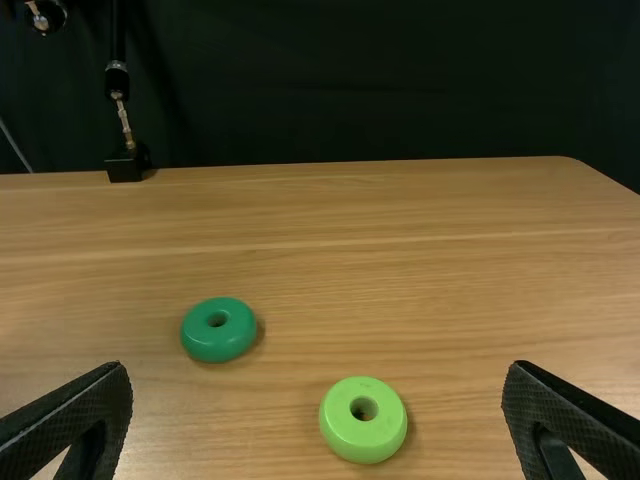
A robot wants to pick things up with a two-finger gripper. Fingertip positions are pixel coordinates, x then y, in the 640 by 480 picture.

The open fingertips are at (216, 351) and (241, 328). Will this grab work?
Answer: No

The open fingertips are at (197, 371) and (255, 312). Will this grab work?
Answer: Yes

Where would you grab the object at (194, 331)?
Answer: [[169, 348], [269, 323]]

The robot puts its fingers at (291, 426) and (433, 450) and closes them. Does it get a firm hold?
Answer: Yes

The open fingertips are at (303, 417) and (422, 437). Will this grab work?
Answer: Yes

